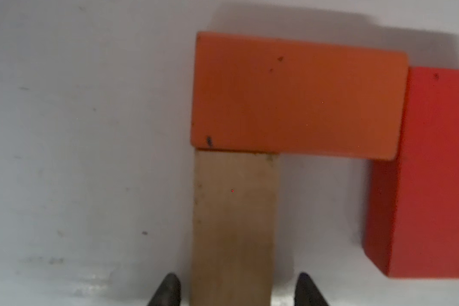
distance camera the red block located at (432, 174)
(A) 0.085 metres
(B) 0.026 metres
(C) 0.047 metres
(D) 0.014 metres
(A)

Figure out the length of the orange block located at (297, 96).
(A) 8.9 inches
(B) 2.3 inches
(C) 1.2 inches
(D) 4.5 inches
(B)

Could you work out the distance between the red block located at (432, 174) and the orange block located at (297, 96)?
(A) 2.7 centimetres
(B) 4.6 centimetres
(B)

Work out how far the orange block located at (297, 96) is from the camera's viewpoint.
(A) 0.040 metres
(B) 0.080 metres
(B)

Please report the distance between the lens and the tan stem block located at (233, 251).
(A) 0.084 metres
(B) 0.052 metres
(A)

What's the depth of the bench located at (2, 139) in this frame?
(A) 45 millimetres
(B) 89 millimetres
(B)

